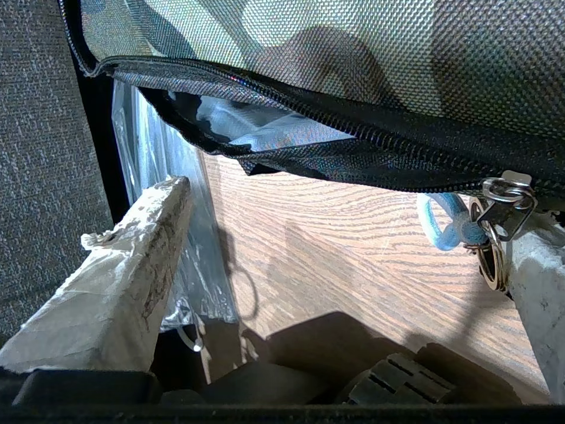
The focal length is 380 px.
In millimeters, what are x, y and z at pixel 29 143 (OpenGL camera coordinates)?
(-303, 82, -472)

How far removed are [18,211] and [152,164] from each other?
0.167m

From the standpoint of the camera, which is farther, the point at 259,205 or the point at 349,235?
the point at 259,205

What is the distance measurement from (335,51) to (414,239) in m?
0.226

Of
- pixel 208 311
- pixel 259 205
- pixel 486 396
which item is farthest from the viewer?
pixel 208 311

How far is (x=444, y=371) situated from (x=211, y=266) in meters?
0.355

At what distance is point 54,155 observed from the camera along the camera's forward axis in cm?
49.3

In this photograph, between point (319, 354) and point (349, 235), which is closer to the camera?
point (349, 235)

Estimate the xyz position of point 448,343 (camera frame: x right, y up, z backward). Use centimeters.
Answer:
(13.9, -11.0, -30.8)

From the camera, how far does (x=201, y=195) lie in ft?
1.750

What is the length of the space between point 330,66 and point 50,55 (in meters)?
0.472

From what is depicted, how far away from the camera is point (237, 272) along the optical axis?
21.76 inches

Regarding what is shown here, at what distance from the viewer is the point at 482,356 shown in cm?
28.7

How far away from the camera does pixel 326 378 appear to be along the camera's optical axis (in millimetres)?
461

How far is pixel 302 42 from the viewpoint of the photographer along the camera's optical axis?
114mm

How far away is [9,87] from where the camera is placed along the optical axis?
44.3cm

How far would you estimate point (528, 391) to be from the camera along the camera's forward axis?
266mm

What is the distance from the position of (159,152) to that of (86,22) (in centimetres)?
32.7

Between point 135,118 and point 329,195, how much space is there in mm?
287

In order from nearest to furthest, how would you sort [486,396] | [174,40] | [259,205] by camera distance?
[174,40], [486,396], [259,205]

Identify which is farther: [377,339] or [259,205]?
[259,205]

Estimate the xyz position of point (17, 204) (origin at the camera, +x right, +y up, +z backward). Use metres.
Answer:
(-0.323, 0.009, -0.482)

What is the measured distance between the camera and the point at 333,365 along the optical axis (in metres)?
0.441
